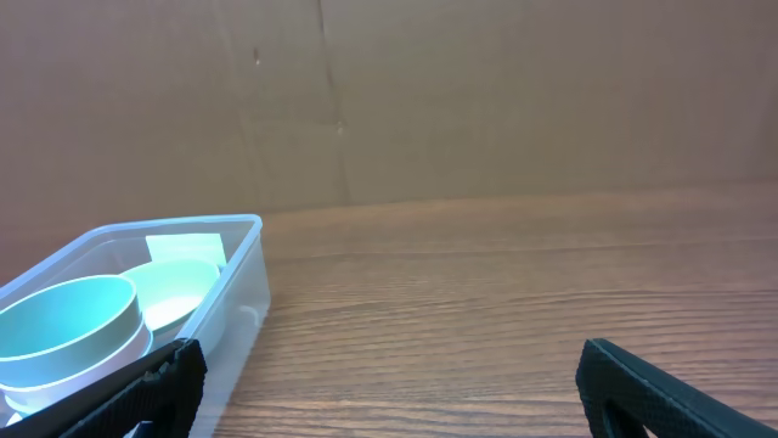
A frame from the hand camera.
The lateral shift required before the jaws line up with the cup at (67, 329) is 21.2 centimeters left.
The approach-axis offset between the TCP and the cup at (67, 329) is 13.1 centimeters.
